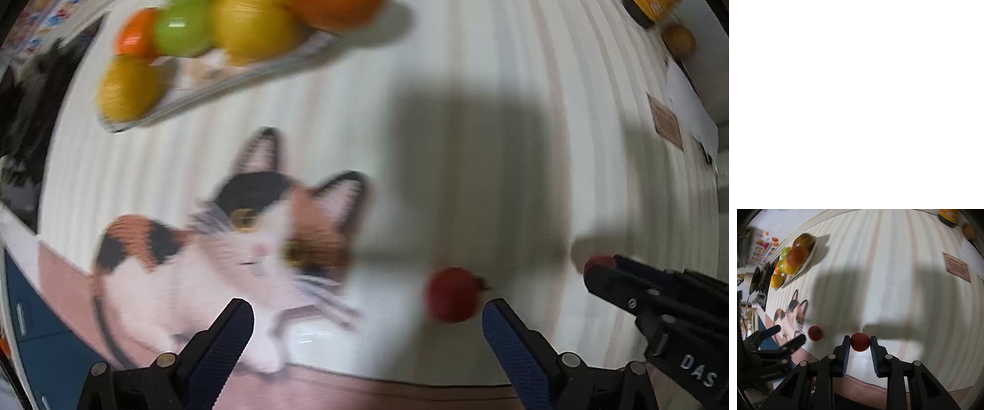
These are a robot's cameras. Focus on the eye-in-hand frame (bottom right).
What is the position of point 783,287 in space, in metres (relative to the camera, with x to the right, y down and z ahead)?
(-0.301, -0.103, 0.274)

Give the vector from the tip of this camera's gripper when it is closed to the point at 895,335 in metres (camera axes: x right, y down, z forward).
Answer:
(0.052, -0.004, 0.006)

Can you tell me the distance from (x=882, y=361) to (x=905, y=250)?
0.590ft

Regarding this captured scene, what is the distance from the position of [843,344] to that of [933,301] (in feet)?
0.472

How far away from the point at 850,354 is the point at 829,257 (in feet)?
0.710

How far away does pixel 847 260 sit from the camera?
0.173 metres

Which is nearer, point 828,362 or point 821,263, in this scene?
point 828,362

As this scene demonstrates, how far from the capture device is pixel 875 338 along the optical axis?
0.109 meters

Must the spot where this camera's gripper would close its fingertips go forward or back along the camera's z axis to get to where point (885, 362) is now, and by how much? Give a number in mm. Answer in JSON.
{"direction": "back", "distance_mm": 59}

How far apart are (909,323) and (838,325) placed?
122 millimetres

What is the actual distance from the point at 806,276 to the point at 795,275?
42 millimetres

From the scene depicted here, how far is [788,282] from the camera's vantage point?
25.6 cm

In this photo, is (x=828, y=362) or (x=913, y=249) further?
(x=913, y=249)

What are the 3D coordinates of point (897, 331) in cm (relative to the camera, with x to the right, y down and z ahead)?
(5.6, 2.5, 13.5)

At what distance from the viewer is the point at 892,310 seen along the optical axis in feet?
0.456

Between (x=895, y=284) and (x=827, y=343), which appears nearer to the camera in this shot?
(x=895, y=284)

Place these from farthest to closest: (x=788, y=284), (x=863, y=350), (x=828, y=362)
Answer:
(x=788, y=284) > (x=863, y=350) > (x=828, y=362)

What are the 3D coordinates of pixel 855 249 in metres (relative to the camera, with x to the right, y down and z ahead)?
(-0.010, -0.136, 0.169)

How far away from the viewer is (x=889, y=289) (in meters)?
0.142

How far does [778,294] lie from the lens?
0.948 feet

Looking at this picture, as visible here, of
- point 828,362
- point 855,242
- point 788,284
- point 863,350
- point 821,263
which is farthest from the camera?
point 788,284

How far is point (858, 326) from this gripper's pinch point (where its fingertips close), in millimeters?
32

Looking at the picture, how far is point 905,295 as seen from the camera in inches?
5.23

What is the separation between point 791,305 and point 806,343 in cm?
12.9

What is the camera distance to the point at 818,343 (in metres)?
0.185

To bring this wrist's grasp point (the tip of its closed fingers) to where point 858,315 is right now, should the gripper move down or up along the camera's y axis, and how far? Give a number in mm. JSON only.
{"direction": "up", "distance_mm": 34}

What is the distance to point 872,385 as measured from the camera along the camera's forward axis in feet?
0.456
